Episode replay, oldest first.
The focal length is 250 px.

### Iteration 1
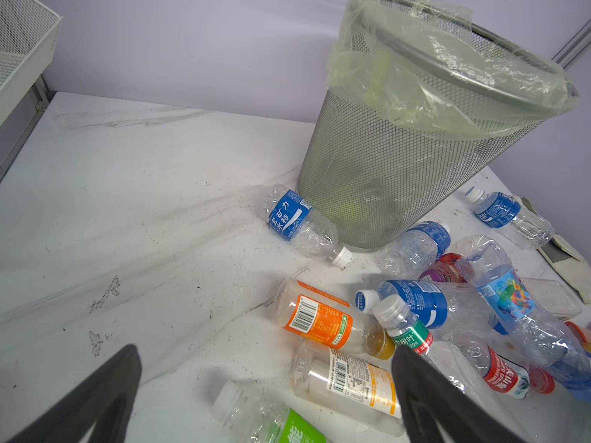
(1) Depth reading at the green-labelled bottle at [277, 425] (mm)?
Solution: The green-labelled bottle at [277, 425] is at a depth of 248 mm.
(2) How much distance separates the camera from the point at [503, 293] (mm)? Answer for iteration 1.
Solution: The estimated depth of the point at [503, 293] from the camera is 362 mm.

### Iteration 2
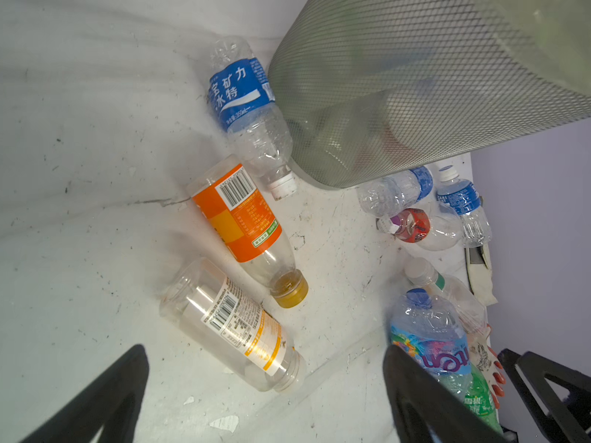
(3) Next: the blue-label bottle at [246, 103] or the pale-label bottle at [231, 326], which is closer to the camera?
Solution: Between the pale-label bottle at [231, 326] and the blue-label bottle at [246, 103], the nearer to the camera turns out to be the pale-label bottle.
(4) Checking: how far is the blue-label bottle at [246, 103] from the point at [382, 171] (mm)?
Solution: The estimated distance from the point at [382, 171] to the blue-label bottle at [246, 103] is 173 mm.
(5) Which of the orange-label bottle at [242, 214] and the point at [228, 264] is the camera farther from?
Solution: Seen from the camera, of the orange-label bottle at [242, 214] and the point at [228, 264] the further one is the point at [228, 264].

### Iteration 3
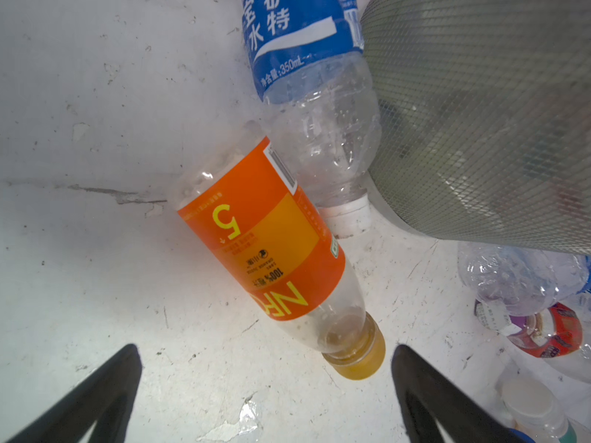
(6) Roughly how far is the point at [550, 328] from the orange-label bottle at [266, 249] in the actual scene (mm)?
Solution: In the real scene, the point at [550, 328] and the orange-label bottle at [266, 249] are separated by 289 mm, point to point.
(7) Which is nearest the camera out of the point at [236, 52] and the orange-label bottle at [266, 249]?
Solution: Of the point at [236, 52] and the orange-label bottle at [266, 249], the lower depth value goes to the orange-label bottle at [266, 249].

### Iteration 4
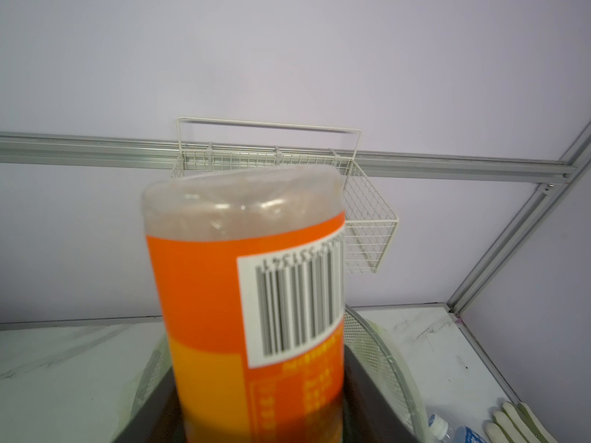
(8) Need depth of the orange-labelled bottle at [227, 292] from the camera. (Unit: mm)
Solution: From where the picture was taken, the orange-labelled bottle at [227, 292] is about 51 mm away.
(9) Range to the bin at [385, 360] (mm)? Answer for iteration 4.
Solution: Measured from the camera, the bin at [385, 360] is 288 mm away.
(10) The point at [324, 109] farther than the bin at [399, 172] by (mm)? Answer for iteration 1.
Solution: Compared with the bin at [399, 172], the point at [324, 109] is farther from the lens by 49 mm.

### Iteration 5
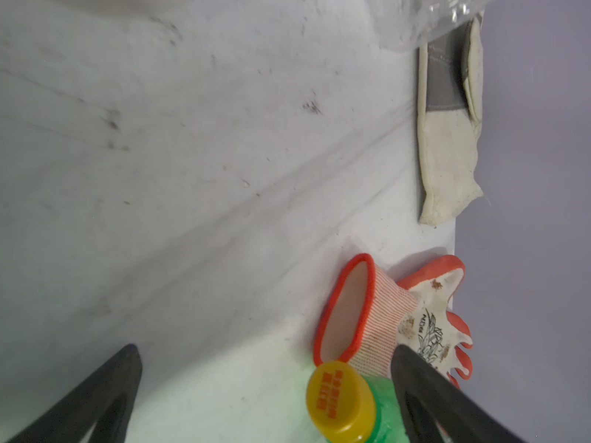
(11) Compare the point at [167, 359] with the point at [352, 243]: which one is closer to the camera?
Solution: Between the point at [167, 359] and the point at [352, 243], the one that comes first in depth is the point at [167, 359].
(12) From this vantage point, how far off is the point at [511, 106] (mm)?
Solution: Along the camera's viewing axis, the point at [511, 106] is 290 mm out.
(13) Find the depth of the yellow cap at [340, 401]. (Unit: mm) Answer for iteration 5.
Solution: The depth of the yellow cap at [340, 401] is 119 mm.
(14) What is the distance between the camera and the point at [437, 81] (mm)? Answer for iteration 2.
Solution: The image puts the point at [437, 81] at a depth of 187 mm.
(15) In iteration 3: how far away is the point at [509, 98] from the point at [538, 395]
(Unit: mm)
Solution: The estimated distance from the point at [509, 98] to the point at [538, 395] is 296 mm.
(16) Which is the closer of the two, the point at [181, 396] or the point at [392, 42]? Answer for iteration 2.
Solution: Of the point at [392, 42] and the point at [181, 396], the one nearer the lens is the point at [392, 42].
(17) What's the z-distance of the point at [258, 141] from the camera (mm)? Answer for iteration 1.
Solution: The range from the camera to the point at [258, 141] is 552 mm.
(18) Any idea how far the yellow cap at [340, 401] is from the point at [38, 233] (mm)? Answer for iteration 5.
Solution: distance from the yellow cap at [340, 401] to the point at [38, 233] is roughly 135 mm
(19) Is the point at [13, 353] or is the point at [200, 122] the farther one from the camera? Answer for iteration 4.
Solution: Out of the point at [13, 353] and the point at [200, 122], the one further from the camera is the point at [13, 353].
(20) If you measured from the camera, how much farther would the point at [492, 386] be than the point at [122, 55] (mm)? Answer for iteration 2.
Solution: The distance from the camera to the point at [492, 386] minus the distance to the point at [122, 55] comes out to 313 mm.
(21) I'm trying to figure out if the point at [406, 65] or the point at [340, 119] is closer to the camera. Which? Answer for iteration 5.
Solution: Comparing how far the point at [406, 65] and the point at [340, 119] are from the camera, the nearer is the point at [340, 119].
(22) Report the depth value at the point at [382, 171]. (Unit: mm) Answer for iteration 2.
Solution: Looking through the camera, the point at [382, 171] is about 308 mm away.
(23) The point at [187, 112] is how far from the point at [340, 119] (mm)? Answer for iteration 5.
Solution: The point at [340, 119] and the point at [187, 112] are 92 mm apart.
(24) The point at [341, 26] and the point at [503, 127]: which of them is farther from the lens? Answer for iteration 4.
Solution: Of the two, the point at [341, 26] and the point at [503, 127], the farther is the point at [503, 127].
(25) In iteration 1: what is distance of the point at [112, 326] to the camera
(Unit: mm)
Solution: The point at [112, 326] is at a depth of 276 mm.
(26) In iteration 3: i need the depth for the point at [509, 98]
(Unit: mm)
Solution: Relative to the camera, the point at [509, 98] sits at a depth of 113 mm.
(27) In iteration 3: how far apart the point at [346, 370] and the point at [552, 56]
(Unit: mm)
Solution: Going straight from the point at [346, 370] to the point at [552, 56] covers 165 mm.
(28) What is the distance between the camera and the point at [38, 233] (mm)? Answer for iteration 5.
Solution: The point at [38, 233] lies at roughly 71 mm from the camera.
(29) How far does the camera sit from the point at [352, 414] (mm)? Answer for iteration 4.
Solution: The point at [352, 414] lies at roughly 79 mm from the camera.
